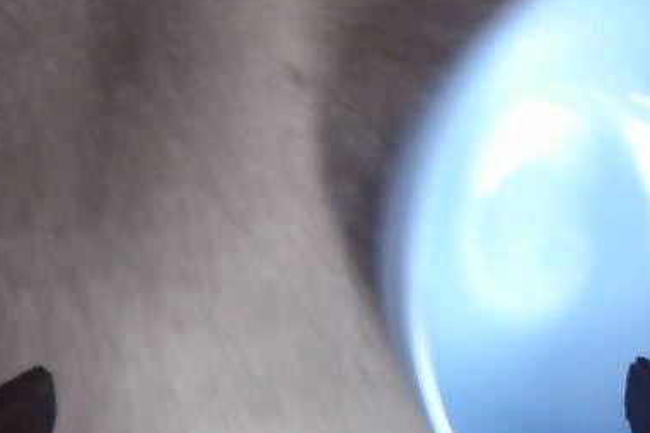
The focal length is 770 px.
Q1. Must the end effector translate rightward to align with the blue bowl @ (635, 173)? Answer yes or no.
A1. yes

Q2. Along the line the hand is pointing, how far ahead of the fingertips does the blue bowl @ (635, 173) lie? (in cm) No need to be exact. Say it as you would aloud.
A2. ten centimetres

